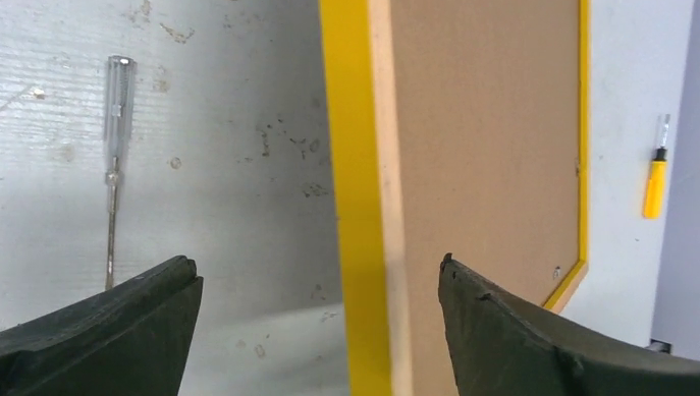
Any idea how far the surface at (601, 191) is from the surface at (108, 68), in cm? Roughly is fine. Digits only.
57

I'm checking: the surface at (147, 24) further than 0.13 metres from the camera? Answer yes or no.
Yes

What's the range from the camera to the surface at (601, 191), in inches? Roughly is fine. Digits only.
23

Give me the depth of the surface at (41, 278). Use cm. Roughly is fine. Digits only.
23

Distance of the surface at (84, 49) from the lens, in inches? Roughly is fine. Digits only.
9

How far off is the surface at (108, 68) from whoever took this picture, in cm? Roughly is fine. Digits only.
24

